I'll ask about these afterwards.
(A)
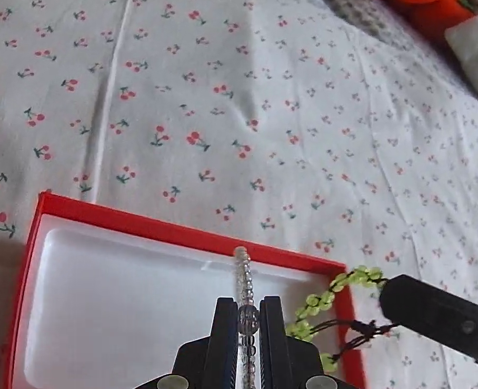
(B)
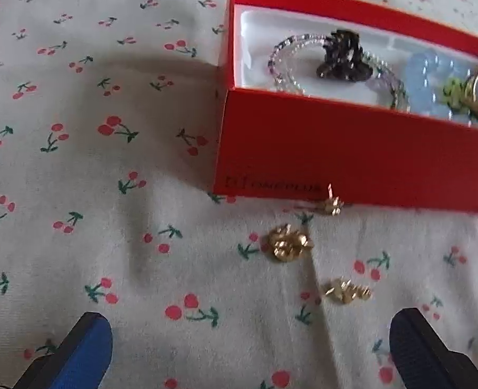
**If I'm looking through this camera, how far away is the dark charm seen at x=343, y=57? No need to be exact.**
161 mm

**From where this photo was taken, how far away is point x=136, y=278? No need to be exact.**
137 mm

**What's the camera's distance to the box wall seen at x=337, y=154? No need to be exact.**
147 mm

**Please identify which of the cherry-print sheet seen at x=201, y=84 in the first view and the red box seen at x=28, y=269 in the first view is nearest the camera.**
the red box

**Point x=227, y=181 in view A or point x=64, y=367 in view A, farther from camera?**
point x=227, y=181 in view A

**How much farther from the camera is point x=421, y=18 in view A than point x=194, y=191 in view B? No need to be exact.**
573 mm

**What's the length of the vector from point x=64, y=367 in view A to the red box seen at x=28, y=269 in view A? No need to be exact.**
45 mm

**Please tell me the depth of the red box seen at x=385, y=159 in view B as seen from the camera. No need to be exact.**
148 mm

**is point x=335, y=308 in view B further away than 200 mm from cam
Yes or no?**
no

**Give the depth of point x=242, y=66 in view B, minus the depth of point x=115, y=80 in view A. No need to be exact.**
-131 mm

